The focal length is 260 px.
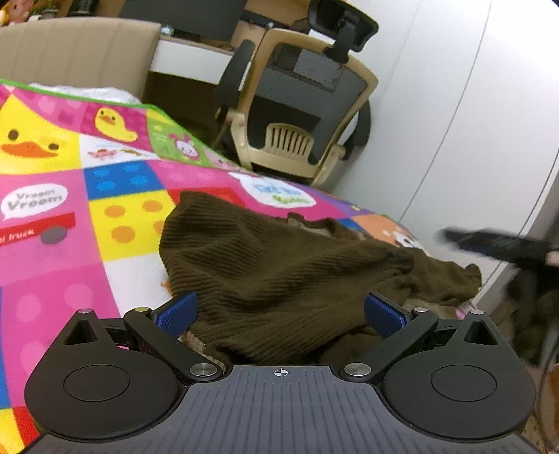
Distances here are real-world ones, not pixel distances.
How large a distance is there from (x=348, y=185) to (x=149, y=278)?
1.006m

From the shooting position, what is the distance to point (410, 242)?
475 mm

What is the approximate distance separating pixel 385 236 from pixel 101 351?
0.449m

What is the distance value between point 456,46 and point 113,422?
106.6 cm

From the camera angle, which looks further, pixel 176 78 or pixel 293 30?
pixel 293 30

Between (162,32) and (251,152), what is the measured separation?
0.861 m

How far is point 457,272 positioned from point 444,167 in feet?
1.435

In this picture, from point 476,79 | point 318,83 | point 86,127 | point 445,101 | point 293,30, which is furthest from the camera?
point 293,30

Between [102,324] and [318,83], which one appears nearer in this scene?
[102,324]

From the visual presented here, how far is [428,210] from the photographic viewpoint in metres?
0.723

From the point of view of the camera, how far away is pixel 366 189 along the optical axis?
98.6 centimetres

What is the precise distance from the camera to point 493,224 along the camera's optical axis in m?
0.523

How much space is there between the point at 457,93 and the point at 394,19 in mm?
568

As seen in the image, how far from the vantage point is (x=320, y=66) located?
75.7cm

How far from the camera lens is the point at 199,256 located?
163 mm

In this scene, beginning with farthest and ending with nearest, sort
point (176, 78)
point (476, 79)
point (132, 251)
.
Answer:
1. point (176, 78)
2. point (476, 79)
3. point (132, 251)

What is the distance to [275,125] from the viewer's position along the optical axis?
895 millimetres

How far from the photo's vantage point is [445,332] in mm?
77

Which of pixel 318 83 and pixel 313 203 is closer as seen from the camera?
pixel 313 203

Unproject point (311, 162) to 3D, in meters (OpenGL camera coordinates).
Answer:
(0.106, 0.258, -1.001)

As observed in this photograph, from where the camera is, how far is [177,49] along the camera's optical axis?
2.872ft

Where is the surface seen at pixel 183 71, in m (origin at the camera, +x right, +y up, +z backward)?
(-0.448, 0.698, -0.950)

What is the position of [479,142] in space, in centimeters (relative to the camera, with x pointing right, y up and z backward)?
(55.0, 24.4, -56.1)
